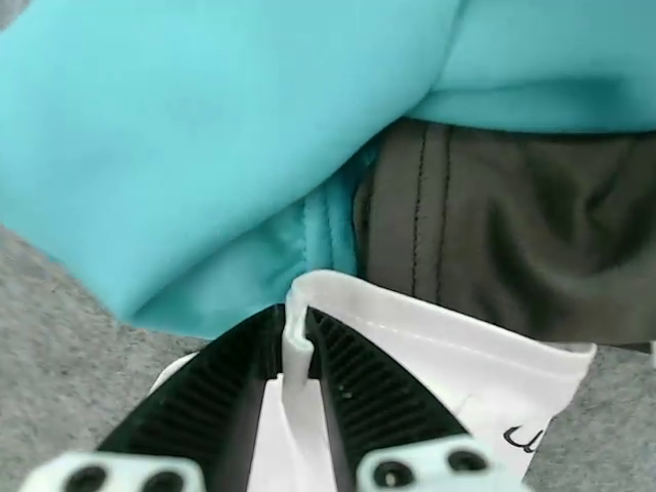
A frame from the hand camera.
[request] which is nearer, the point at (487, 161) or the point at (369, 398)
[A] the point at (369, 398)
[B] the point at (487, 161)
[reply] A
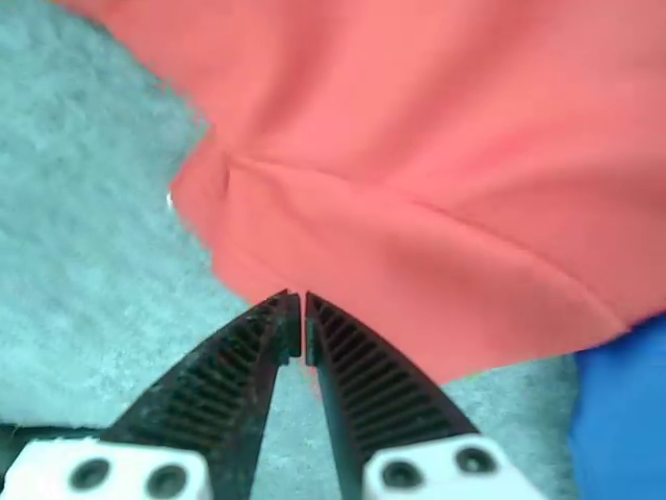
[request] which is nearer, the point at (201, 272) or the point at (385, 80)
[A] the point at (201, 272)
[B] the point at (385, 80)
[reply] B
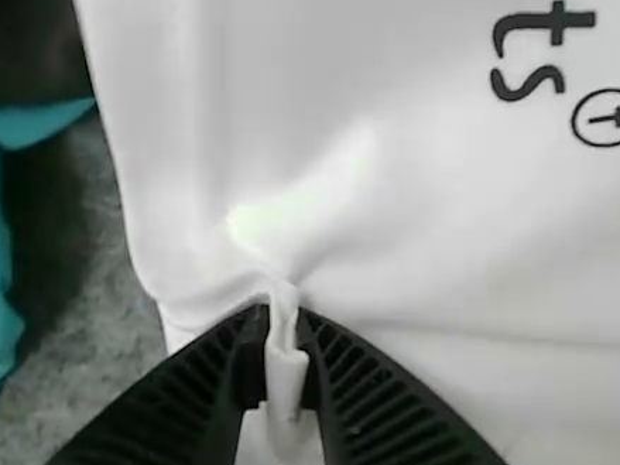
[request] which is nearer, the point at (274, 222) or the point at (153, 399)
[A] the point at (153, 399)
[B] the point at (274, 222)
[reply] A
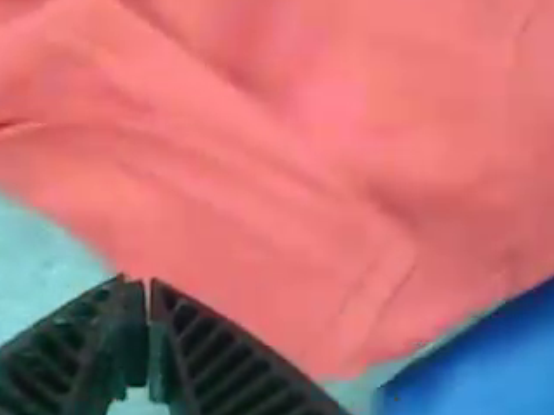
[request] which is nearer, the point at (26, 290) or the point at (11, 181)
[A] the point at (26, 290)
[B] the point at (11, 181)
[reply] B
